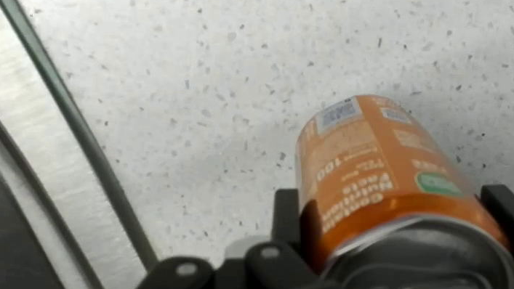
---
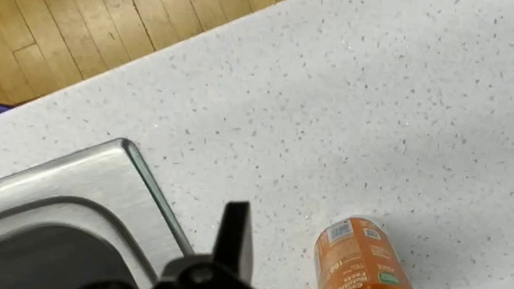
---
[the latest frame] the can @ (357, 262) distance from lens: 302 mm
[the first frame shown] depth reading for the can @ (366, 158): 151 mm
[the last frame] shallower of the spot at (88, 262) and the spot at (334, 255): the spot at (334, 255)
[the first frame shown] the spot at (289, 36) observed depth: 225 mm
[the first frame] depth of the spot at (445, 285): 129 mm
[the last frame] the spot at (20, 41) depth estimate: 1218 mm
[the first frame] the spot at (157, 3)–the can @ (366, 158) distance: 122 mm
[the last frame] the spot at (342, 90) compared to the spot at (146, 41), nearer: the spot at (342, 90)
